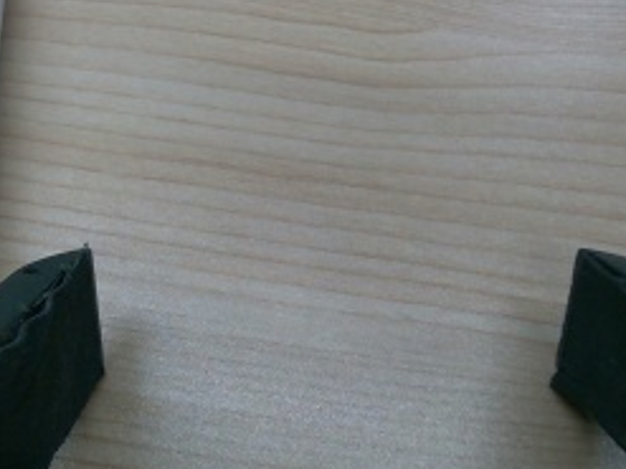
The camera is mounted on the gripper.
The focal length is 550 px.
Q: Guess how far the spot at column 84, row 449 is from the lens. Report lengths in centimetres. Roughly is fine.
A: 10cm, roughly.
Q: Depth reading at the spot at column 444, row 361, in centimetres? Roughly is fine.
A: It's 11cm away.
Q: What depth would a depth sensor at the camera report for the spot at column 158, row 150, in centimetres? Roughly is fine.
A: The spot at column 158, row 150 sits about 12cm away.
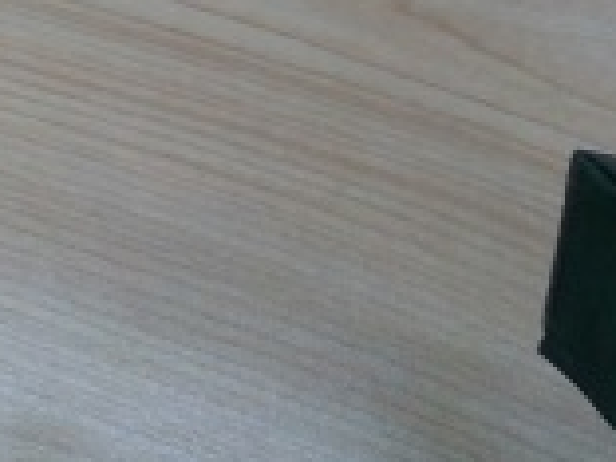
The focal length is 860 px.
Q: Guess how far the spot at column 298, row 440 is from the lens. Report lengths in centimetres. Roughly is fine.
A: 13cm, roughly.
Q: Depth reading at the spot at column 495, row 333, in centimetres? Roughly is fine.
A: It's 14cm away.
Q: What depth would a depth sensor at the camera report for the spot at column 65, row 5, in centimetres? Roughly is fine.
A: The spot at column 65, row 5 sits about 16cm away.
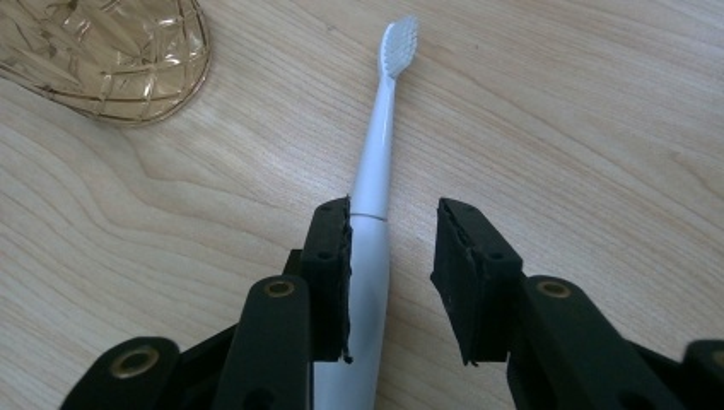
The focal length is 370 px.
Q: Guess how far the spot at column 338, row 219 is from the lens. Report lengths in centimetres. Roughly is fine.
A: 9cm, roughly.
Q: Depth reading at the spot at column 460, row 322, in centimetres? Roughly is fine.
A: It's 9cm away.
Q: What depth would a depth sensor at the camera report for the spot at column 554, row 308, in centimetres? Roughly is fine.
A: The spot at column 554, row 308 sits about 6cm away.
